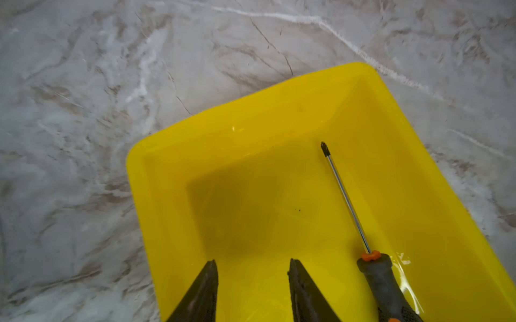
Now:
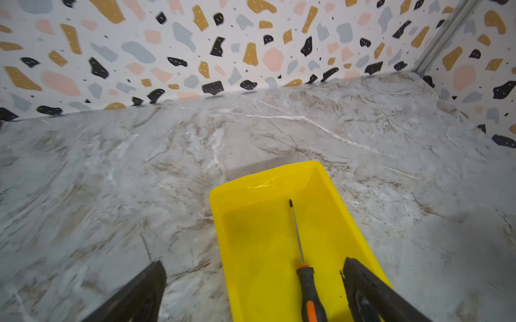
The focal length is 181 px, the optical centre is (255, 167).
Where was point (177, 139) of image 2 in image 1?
[82, 43]
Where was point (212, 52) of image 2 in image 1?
out of view
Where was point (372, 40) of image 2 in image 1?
out of view
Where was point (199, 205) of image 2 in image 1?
[101, 167]
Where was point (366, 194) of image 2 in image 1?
hidden
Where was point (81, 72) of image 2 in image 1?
out of view
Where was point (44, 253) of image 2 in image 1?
out of view
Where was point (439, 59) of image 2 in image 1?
out of view
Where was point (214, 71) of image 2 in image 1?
out of view
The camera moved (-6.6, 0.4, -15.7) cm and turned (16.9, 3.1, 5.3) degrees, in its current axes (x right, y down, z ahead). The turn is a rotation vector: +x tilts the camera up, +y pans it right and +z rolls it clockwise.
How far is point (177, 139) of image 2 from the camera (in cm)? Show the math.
Same point in image 1: (82, 43)
Lens distortion: small, but non-square pixels can throw off triangulation
Estimated depth ≈ 40.1 cm
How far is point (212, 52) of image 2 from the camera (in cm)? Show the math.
Same point in image 1: out of view, so can't triangulate
Estimated depth ≈ 42.8 cm
